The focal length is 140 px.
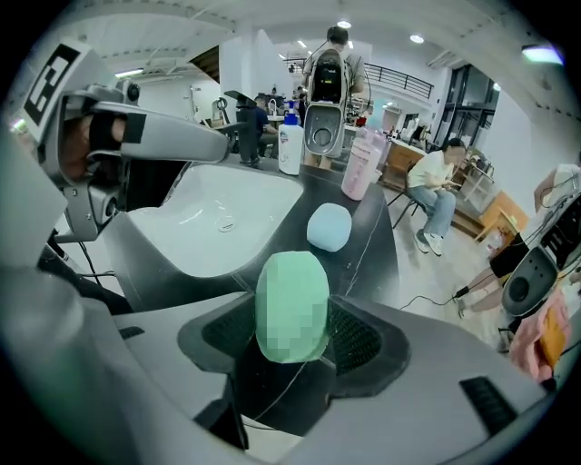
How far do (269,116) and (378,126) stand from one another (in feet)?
8.985

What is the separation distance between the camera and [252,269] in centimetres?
15.3

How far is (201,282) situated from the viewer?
0.133m

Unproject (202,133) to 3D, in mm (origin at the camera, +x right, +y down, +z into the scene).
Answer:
(-64, -67, 77)

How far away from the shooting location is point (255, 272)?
15.1 centimetres

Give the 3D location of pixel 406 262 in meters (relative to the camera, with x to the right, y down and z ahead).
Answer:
(1.062, 0.322, 1.051)

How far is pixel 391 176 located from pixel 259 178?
7.889 feet

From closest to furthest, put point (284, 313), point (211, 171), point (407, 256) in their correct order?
point (284, 313)
point (211, 171)
point (407, 256)

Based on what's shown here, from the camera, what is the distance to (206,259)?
0.165 meters

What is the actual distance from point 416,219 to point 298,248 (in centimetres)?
213.8

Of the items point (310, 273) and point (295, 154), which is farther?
point (295, 154)

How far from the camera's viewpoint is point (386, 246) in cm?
18.8

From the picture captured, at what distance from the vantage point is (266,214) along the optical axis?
0.779ft

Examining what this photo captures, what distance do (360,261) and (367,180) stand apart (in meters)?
0.159

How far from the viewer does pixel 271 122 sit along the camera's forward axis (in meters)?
2.050

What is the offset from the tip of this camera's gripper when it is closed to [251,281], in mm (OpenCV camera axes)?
(-38, 7, 35)

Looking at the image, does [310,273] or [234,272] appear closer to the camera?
[310,273]

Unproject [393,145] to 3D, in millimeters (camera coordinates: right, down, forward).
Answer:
(1549, -1255, 1644)

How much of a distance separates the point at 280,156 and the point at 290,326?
0.346 metres

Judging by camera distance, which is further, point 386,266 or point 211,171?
point 211,171

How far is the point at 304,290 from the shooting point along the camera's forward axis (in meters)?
0.087

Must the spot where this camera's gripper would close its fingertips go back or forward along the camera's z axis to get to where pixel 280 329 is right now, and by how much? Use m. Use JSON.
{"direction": "back", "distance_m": 0.032}

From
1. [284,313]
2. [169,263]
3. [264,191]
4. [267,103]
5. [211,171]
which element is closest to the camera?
[284,313]

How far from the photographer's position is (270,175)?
33.6cm

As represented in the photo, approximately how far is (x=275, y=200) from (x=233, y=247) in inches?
5.05

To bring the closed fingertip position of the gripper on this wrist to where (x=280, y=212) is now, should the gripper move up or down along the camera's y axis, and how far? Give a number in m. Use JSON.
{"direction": "up", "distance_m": 0.080}

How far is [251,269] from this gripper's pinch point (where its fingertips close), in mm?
62
